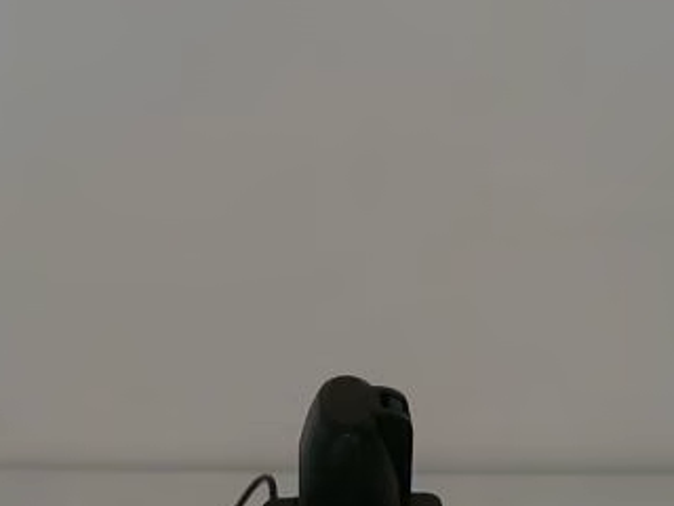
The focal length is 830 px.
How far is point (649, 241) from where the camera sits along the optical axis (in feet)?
1.543

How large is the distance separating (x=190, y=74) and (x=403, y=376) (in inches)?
9.14

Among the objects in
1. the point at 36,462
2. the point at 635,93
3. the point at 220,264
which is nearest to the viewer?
the point at 635,93

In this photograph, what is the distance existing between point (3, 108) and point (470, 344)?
1.113ft

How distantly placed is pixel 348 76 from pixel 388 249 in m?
0.106

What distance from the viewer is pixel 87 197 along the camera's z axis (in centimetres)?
55.5

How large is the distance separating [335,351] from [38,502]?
0.845ft

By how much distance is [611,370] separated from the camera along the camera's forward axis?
1.670ft

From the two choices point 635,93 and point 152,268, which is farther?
point 152,268

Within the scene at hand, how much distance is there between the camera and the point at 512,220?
48.5cm

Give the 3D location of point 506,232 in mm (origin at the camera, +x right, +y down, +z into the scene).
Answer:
(98, -11, 489)

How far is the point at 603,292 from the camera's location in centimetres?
49.0

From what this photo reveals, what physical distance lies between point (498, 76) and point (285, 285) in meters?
0.188

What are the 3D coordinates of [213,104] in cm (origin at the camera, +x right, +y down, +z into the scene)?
(-7.3, -8.7, 50.4)

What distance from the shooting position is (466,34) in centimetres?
44.9

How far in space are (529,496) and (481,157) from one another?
21.0 cm

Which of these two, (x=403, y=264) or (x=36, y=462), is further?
(x=36, y=462)

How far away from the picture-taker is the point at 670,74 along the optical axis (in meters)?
0.431

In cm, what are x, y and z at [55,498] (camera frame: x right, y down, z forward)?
(-21.2, 18.4, 60.0)

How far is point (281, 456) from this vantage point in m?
0.605

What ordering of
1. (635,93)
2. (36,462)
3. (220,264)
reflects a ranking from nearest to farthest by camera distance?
(635,93), (220,264), (36,462)

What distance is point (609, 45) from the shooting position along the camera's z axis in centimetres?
43.2
